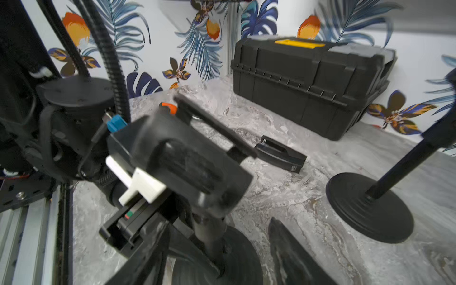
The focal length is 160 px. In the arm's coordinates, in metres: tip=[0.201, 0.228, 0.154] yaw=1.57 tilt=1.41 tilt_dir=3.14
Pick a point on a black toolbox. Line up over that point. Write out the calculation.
Black toolbox: pixel (317, 82)
Spot straight below the gripper: (222, 230)
Error right in the picture ≈ 0.229 m
Error up in the picture ≈ 0.340 m
Picture right, in the arm's axes = (cos(yaw), sin(yaw)) = (cos(1.57), sin(1.57)) = (0.001, 1.000)
Picture up, in the arm's axes = (-sin(yaw), cos(yaw)) = (-1.000, 0.001)
Move = error right × picture right + error up × picture up = 0.229 × (0.001, 1.000) + 0.340 × (-1.000, 0.001) = (-0.340, 0.229) m
Target = tip + move = (0.201, 0.228) + (-0.340, 0.229) = (-0.139, 0.457) m
Distance to move = √((-0.340)² + 0.229²) = 0.410 m
Already lined up (within 0.02 m)? 0.410 ≥ 0.02, so no
